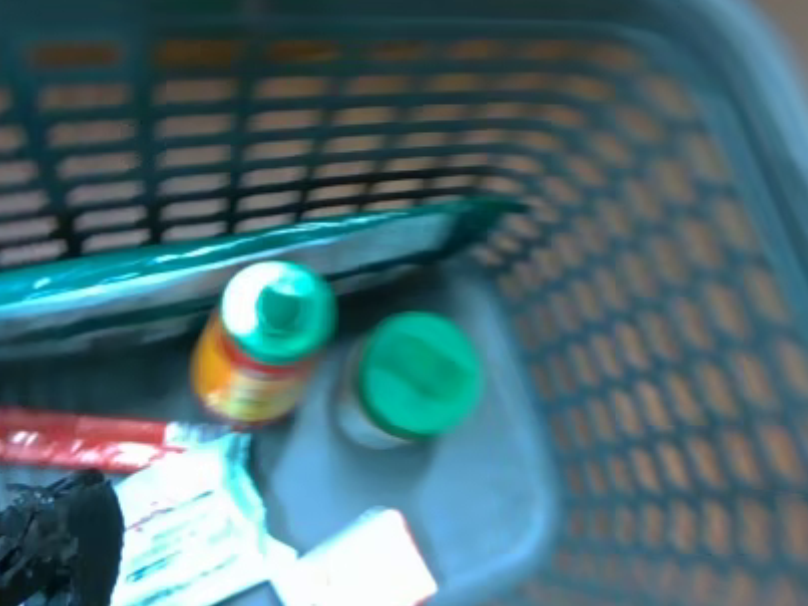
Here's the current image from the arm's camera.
How far are the pincers' tips from the green-lidded jar seen at (x=414, y=372)? Use millimeters. Format: JSON -> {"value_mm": 249}
